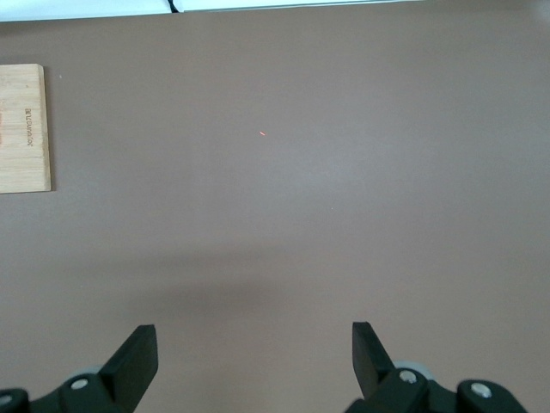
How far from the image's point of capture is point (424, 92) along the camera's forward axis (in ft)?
2.071

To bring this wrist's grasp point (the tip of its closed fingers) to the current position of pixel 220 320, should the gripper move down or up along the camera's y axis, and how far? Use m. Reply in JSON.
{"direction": "down", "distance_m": 0.159}

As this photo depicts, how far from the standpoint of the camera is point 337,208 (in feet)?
2.095

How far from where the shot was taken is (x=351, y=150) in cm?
63.5

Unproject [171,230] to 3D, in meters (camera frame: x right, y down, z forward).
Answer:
(-0.204, 0.043, 0.641)

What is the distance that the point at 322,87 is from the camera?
0.632 m

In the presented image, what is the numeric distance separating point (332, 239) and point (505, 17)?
1.752ft

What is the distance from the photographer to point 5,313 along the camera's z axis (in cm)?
64.6

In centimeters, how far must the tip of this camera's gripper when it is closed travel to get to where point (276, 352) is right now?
53.2

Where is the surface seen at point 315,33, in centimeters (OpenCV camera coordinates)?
(7.3, -33.2, 62.9)

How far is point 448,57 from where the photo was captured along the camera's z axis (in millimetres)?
629

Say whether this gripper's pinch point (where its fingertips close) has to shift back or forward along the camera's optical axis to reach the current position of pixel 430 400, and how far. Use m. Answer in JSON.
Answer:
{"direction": "back", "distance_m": 0.065}

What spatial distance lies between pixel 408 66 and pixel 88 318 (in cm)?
78.8

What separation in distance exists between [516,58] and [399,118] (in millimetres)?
251

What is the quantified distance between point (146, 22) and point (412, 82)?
51.9 cm

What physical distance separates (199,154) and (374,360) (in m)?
0.573

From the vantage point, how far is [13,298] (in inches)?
25.42

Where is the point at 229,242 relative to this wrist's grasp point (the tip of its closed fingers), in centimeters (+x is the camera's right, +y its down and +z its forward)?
(-8.0, 0.6, 47.8)

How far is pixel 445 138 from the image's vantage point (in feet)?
2.079

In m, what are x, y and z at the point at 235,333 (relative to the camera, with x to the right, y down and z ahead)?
(-0.080, 0.244, 0.647)

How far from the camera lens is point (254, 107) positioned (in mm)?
633

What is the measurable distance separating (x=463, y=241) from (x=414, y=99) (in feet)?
0.949
